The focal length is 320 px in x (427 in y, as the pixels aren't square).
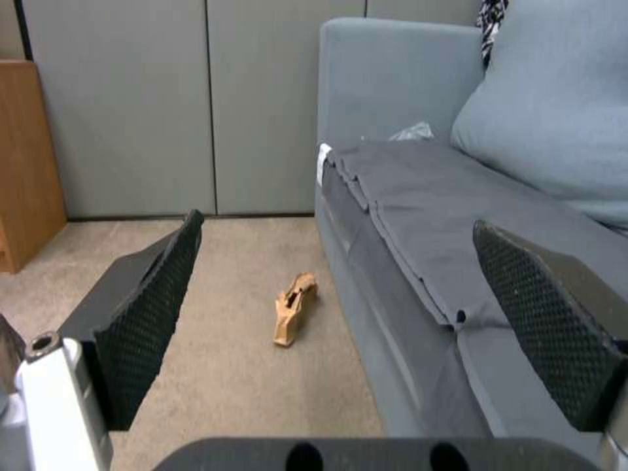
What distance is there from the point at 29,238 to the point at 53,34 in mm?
487

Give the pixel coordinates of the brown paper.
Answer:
(294, 316)

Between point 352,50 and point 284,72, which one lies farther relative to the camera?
point 284,72

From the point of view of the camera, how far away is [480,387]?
0.266m

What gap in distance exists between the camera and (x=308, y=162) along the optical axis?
1269mm

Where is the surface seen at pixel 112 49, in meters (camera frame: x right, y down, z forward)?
(-0.661, -0.462, 1.041)

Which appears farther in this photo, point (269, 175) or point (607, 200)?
point (269, 175)

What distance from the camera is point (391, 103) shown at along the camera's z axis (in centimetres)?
105.5

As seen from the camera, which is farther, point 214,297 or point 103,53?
point 103,53

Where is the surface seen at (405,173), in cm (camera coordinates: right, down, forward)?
(19.9, -10.4, 69.9)

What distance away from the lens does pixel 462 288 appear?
355mm

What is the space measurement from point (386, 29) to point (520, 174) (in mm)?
547

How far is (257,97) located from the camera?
1.161 metres

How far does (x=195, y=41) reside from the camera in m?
1.075

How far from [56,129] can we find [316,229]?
3.083 ft

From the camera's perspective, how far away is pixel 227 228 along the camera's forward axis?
1213 mm

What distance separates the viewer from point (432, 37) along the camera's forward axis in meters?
1.025

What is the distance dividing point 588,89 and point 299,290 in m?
0.671
